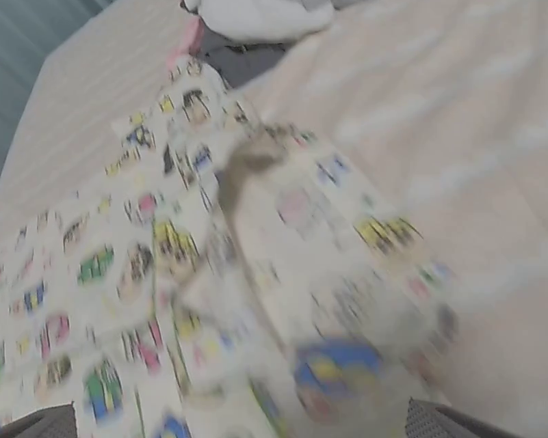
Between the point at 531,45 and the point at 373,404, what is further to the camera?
the point at 531,45

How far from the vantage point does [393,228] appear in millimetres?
218

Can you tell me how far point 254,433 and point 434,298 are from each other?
0.125 metres

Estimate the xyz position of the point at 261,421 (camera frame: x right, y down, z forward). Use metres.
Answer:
(-0.005, 0.114, 0.183)

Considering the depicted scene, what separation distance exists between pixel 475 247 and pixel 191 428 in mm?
201

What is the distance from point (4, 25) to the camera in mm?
997

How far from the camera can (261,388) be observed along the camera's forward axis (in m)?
0.178

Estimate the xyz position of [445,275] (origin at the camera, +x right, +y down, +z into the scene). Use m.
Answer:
(0.100, 0.032, 0.197)

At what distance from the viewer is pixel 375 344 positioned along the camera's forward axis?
0.191 metres

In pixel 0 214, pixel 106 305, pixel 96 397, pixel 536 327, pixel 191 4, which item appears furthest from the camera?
pixel 0 214

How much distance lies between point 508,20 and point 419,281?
265 millimetres

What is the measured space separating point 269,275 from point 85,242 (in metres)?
0.225

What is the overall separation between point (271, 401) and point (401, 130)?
0.210 m

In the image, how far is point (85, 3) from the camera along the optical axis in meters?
1.072

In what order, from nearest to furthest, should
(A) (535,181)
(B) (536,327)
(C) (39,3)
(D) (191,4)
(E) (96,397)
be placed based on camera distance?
(B) (536,327), (A) (535,181), (E) (96,397), (D) (191,4), (C) (39,3)

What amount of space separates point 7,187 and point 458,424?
77.1cm

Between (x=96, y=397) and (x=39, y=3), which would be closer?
(x=96, y=397)

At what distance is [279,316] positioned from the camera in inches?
8.86

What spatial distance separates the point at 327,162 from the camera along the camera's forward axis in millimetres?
268

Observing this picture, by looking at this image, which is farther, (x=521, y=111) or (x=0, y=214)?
(x=0, y=214)

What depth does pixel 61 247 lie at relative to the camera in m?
0.369

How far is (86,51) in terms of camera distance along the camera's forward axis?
79.5 cm

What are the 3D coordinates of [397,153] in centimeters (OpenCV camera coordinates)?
(9.1, -4.8, 25.5)
